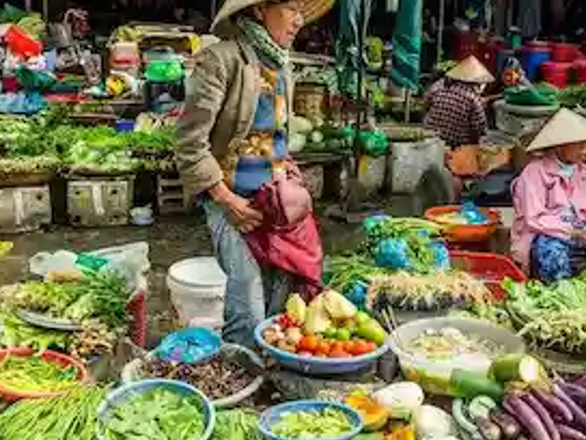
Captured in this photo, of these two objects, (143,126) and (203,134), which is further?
(143,126)

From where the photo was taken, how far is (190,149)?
4.12m

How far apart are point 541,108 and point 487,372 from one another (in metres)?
5.73

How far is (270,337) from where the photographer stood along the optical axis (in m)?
4.18

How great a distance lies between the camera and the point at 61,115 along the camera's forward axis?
32.2ft

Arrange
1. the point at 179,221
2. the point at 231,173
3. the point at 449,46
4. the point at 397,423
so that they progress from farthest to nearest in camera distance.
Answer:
1. the point at 449,46
2. the point at 179,221
3. the point at 231,173
4. the point at 397,423

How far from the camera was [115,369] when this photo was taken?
4.90 m

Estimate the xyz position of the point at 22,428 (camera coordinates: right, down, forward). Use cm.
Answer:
(-110, 86, 360)

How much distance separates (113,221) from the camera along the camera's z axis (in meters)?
8.25

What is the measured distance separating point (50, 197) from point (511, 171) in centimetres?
437

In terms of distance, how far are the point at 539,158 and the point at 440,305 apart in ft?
4.80

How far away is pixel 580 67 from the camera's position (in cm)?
1236

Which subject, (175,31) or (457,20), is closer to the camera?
(175,31)

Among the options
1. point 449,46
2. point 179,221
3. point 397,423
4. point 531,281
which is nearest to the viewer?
point 397,423

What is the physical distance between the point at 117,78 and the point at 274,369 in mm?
7049

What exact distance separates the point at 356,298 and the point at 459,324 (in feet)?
2.36

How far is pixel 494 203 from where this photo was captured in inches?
319

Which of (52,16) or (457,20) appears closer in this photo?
(52,16)

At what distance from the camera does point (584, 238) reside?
18.4ft

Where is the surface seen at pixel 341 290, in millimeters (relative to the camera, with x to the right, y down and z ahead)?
(300, 429, 5223)

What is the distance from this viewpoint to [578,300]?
481 cm

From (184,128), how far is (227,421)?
4.57 ft

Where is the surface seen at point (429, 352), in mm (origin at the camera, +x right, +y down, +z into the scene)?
(695, 672, 4284)
